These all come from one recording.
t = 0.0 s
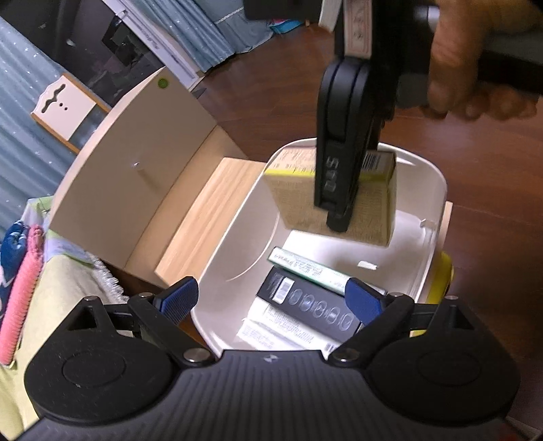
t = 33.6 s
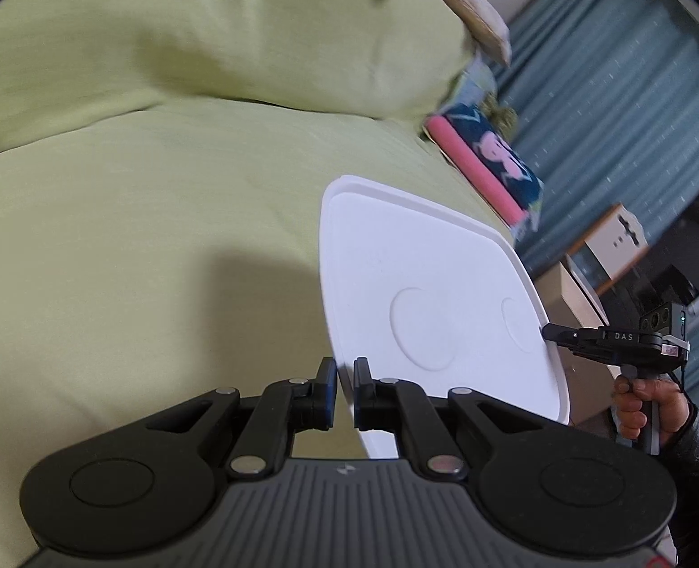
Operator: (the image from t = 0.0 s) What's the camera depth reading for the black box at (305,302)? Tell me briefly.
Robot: Approximately 26.3 centimetres.
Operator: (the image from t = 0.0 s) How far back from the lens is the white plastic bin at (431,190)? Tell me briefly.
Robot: Roughly 25.5 centimetres.
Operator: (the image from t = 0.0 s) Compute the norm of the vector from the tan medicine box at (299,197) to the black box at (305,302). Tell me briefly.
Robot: Somewhere around 12.0 centimetres.
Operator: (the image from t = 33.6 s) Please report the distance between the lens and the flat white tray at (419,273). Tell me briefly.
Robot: Somewhere near 23.0 centimetres.
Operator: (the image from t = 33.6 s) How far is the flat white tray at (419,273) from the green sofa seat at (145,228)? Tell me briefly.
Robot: Somewhere around 24.6 centimetres.
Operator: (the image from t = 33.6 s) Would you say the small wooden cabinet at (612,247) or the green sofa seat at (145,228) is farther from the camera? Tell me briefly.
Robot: The small wooden cabinet.
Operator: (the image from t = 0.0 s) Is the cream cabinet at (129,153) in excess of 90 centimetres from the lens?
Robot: nope
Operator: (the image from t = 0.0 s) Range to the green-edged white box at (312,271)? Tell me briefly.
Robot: Maybe 27.0 centimetres.
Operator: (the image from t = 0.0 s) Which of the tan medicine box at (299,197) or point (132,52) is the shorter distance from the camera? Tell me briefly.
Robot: The tan medicine box at (299,197) is closer.
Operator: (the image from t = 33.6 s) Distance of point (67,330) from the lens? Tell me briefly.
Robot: It's about 18.0 centimetres away.
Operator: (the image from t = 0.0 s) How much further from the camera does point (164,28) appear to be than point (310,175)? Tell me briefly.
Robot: The gap is 145.1 centimetres.
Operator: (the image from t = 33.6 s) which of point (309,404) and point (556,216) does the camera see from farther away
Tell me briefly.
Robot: Point (556,216) is farther.
